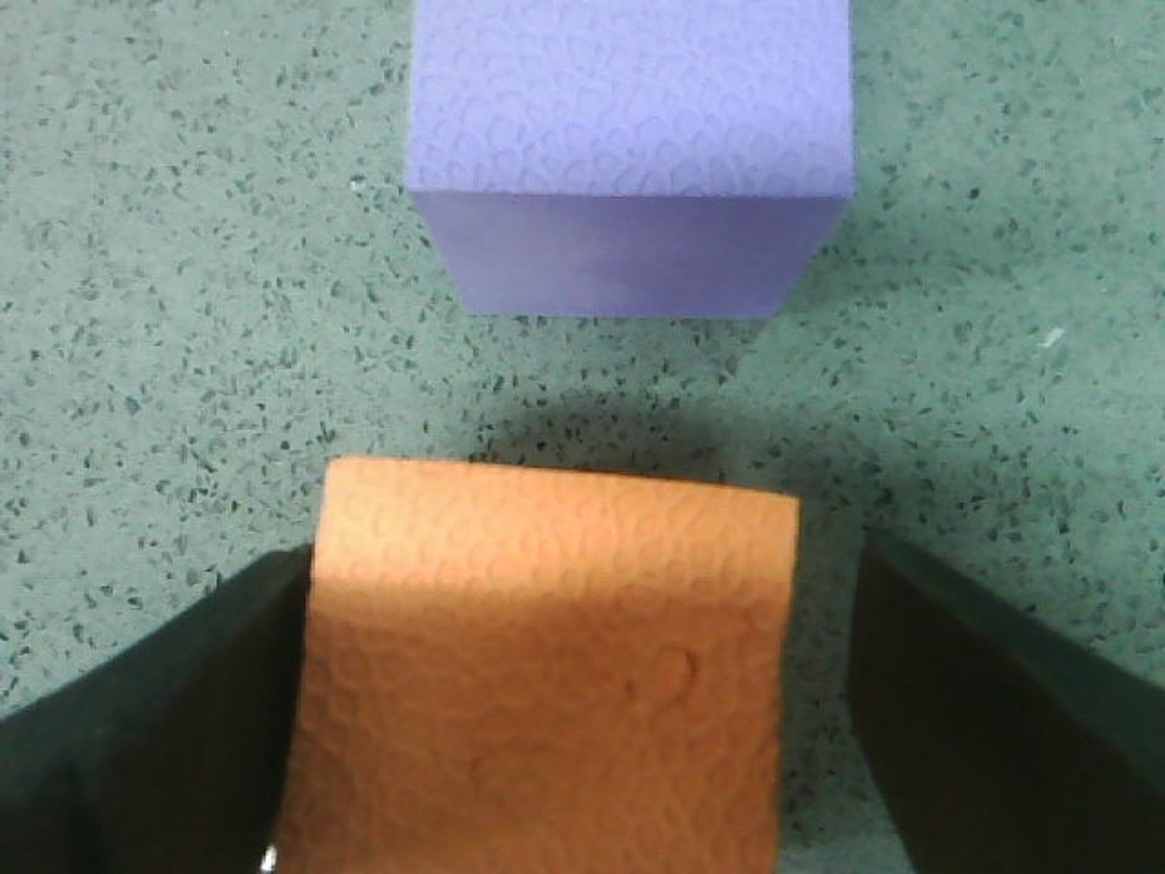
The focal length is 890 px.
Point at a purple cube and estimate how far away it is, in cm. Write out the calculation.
Position in the image: (621, 155)
Opposite edges: (408, 159), (852, 159)
Size in pixels = 852 - 408 = 444 px
Actual size ≈ 6.0 cm
Depth = focal length × actual size / size in pixels = 890 × 6.0 / 444 = 12.0 cm
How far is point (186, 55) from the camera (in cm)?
19.4
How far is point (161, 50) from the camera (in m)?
0.194
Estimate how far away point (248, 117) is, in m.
0.190
